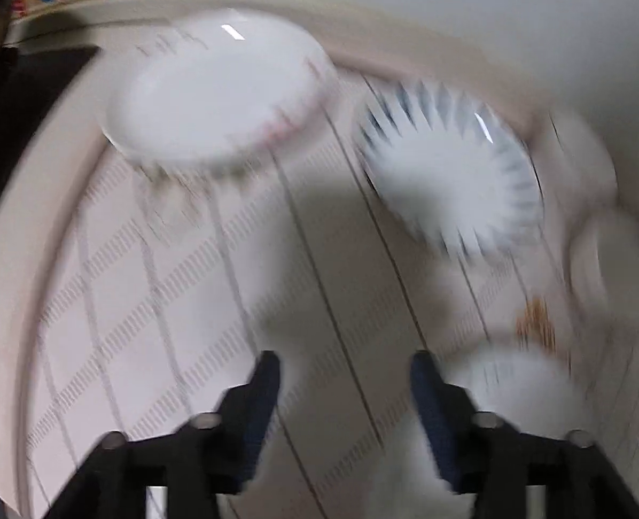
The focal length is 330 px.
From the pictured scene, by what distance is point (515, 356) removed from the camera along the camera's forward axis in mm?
203

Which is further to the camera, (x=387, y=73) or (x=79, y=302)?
(x=387, y=73)

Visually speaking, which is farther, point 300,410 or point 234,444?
point 300,410

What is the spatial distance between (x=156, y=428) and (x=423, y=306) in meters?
0.216

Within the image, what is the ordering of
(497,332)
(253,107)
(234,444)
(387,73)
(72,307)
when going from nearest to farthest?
(234,444) < (72,307) < (497,332) < (253,107) < (387,73)

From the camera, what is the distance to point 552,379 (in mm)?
211

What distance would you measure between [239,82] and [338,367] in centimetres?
27.1

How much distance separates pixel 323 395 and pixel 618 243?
1.140 ft

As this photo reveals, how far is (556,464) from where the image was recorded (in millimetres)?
54

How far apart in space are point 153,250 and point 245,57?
0.720 feet

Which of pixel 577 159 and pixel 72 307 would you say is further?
pixel 577 159

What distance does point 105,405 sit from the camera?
0.597 ft

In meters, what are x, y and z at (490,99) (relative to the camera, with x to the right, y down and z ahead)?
(0.204, -0.199, 0.328)

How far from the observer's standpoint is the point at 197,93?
10.63 inches

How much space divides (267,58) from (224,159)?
13.6cm

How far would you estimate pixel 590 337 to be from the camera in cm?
25.7

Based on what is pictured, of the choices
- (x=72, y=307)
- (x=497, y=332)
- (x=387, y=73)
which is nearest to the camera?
(x=72, y=307)

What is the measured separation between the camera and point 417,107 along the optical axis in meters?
0.303

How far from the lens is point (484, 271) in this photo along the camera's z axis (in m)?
0.257

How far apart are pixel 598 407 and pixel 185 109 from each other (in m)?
0.523

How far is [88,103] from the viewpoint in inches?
9.94

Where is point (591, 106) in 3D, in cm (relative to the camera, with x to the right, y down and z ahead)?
(35.8, -21.4, 29.0)

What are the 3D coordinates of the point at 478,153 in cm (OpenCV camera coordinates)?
(16.2, -11.1, 29.7)
